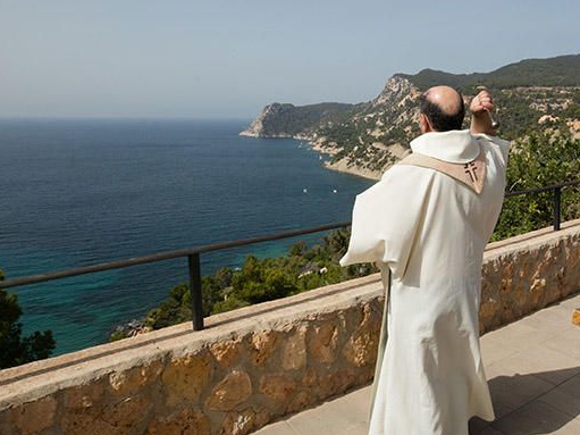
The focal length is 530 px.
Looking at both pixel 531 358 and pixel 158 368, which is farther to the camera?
pixel 531 358

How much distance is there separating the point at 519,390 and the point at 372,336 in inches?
42.2

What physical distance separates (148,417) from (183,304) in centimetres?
2398

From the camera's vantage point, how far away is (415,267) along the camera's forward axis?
99.3 inches

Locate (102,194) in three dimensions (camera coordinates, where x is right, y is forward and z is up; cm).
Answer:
(-2667, 8118, 353)

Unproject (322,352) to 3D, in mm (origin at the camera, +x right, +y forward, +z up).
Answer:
(227, 3378, -846)

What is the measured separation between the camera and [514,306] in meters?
4.50

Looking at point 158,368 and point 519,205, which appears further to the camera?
point 519,205

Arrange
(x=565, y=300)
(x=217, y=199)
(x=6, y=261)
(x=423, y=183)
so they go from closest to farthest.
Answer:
(x=423, y=183) < (x=565, y=300) < (x=6, y=261) < (x=217, y=199)

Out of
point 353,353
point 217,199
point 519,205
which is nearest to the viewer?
point 353,353

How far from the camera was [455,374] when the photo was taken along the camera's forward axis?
270cm

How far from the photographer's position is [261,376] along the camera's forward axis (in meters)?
3.19

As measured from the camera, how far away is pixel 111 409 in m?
2.83

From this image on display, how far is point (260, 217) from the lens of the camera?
67.7 metres

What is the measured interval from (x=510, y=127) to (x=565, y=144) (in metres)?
43.4

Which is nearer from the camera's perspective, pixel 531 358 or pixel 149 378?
pixel 149 378

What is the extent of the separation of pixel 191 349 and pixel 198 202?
72.3m

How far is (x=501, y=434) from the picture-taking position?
10.0ft

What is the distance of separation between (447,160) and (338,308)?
130 centimetres

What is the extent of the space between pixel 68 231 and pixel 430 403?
204 ft

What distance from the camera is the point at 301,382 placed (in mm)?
3347

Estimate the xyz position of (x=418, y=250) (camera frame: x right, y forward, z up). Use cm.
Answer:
(63, 249, -16)

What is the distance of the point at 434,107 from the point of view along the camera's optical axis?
97.4 inches
